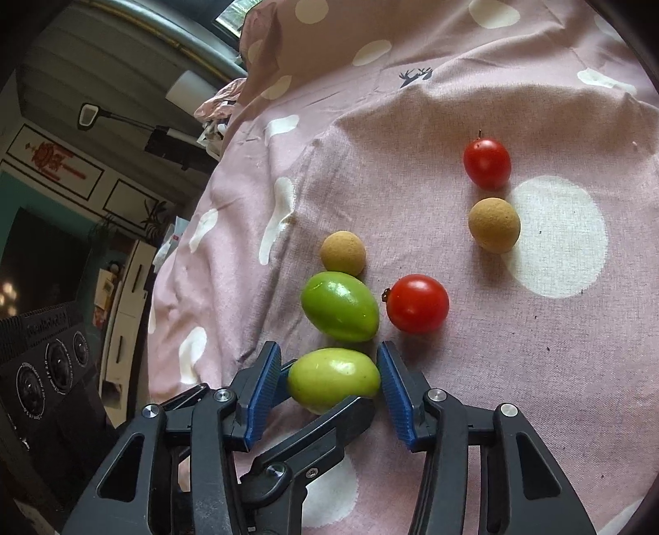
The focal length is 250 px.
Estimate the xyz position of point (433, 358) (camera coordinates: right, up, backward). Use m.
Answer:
(0.049, -0.036, -0.109)

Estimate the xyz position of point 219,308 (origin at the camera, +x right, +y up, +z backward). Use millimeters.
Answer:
(-87, -21, -189)

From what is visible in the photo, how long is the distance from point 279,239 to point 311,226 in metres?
0.022

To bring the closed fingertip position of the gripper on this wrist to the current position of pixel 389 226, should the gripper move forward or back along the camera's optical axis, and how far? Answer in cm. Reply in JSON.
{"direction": "forward", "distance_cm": 2.2}

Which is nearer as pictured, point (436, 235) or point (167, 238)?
point (436, 235)

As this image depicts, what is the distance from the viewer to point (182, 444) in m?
0.060

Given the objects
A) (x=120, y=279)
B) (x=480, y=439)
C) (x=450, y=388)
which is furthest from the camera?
(x=120, y=279)

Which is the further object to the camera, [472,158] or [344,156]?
[344,156]

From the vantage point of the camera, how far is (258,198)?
254mm

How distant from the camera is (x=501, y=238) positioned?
9.3cm

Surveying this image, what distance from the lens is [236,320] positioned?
0.551 feet

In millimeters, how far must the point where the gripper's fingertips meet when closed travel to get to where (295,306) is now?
42

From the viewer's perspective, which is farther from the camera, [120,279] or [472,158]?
[120,279]

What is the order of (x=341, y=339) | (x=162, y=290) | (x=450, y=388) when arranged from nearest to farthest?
(x=450, y=388), (x=341, y=339), (x=162, y=290)

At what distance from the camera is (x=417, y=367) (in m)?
0.112

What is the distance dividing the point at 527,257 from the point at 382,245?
0.085m

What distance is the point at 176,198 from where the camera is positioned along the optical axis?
1813 mm

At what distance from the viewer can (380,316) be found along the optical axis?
0.133m

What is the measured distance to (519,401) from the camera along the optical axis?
0.076m

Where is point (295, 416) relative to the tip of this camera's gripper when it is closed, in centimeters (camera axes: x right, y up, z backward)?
(-2.1, -4.5, -0.8)

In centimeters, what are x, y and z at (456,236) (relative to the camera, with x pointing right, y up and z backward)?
(6.8, 2.5, -12.2)

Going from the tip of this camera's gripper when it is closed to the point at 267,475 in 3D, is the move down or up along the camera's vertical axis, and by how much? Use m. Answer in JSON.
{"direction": "down", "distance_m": 0.025}

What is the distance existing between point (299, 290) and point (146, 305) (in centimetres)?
200.1

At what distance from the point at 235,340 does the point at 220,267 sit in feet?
0.318

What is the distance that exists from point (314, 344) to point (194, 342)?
15.6 centimetres

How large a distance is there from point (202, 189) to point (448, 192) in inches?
78.39

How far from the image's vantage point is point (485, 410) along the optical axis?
0.225 ft
